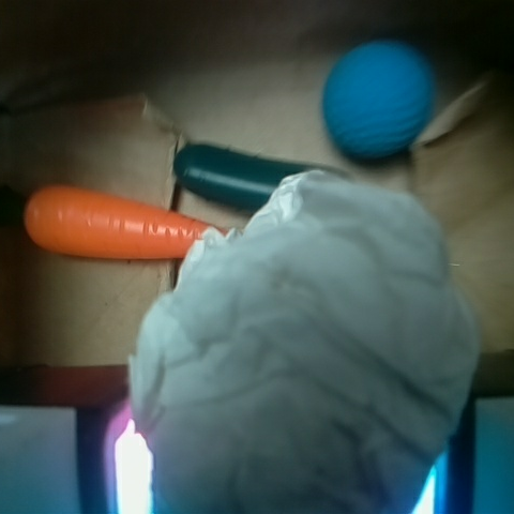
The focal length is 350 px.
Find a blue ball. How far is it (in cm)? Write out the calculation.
Location: (377, 104)
Edge pixels: (378, 42), (378, 157)
Span in pixels = 157 - 42 = 115 px
Real span ~ 4.0 cm
Depth = focal length * real span / span in pixels = 350 * 4.0 / 115 = 12.2 cm
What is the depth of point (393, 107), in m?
0.118
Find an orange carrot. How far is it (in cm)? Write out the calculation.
Location: (67, 220)
Edge pixels: (108, 257), (120, 198)
Span in pixels = sqrt((120 - 108)**2 + (257 - 198)**2) = 60 px
Real span ~ 2.5 cm
Depth = focal length * real span / span in pixels = 350 * 2.5 / 60 = 14.6 cm
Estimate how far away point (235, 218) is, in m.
0.153
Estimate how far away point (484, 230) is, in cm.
14.2
